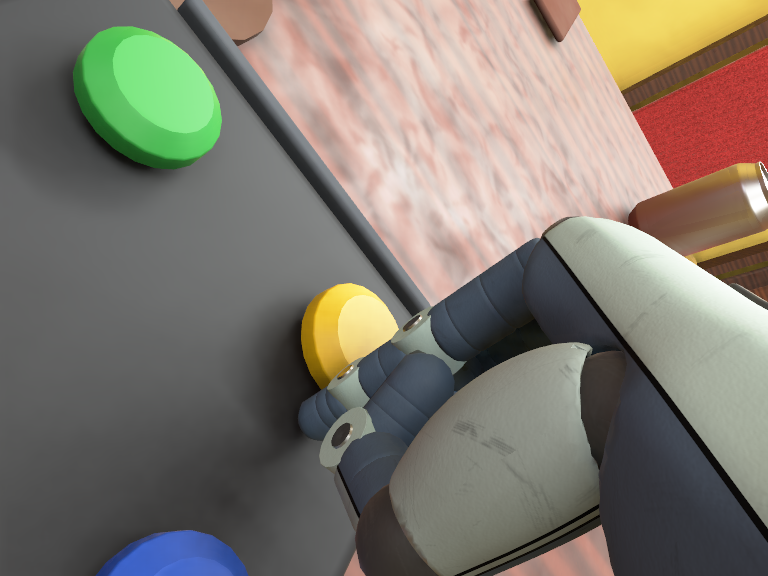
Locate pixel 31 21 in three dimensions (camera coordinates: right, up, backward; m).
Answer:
(-0.078, 0.059, -0.133)

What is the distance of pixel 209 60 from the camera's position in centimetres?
16.9

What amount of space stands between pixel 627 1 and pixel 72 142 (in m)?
3.294

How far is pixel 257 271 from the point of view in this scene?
0.158 m

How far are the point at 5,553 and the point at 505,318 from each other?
100mm

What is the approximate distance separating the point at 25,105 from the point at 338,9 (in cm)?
24.4

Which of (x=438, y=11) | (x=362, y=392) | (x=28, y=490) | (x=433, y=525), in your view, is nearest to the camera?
(x=433, y=525)

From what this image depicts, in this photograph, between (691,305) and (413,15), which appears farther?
(413,15)

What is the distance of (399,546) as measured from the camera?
0.088 meters

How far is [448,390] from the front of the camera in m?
0.122

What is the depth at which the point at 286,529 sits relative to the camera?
0.461 feet

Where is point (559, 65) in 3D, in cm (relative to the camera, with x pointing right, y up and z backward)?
(17.3, 22.0, -59.0)

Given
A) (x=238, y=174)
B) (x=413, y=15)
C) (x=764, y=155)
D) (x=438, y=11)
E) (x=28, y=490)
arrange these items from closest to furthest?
(x=28, y=490)
(x=238, y=174)
(x=413, y=15)
(x=438, y=11)
(x=764, y=155)

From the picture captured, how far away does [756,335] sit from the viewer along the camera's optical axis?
0.222ft

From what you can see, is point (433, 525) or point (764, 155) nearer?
point (433, 525)

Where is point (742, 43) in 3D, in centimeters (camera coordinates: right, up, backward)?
(160.4, 109.4, -267.2)

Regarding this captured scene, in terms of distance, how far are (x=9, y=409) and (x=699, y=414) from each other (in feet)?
0.361

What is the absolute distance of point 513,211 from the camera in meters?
0.417

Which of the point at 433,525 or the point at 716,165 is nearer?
the point at 433,525

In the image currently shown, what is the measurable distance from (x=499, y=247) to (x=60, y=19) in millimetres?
292

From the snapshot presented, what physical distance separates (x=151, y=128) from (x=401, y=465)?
9.1 cm

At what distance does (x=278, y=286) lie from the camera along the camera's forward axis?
6.36 inches

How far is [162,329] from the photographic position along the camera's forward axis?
0.133m
